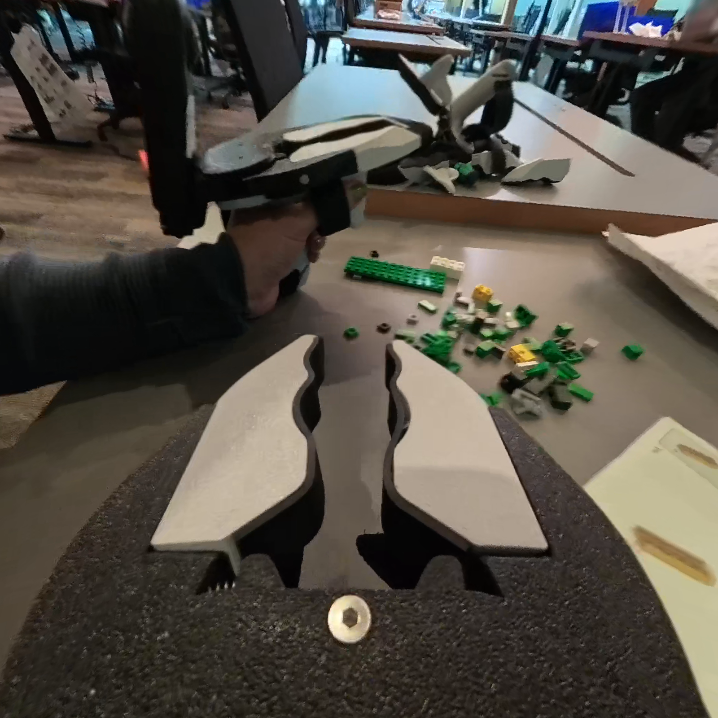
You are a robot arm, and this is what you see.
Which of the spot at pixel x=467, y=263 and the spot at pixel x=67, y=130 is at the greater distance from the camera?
the spot at pixel x=67, y=130
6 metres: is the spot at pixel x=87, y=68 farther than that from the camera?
no
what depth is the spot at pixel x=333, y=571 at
0.165 metres
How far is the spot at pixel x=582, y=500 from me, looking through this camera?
0.070 metres
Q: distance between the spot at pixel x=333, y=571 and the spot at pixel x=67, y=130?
3.875 metres
